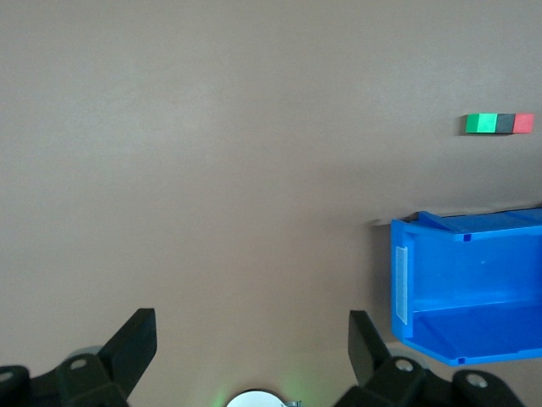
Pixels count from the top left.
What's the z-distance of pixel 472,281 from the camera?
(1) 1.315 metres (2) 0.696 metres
2
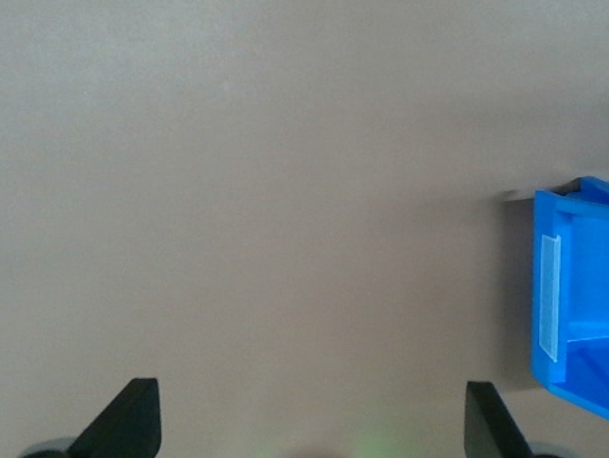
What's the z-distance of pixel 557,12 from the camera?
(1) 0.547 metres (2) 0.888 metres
1
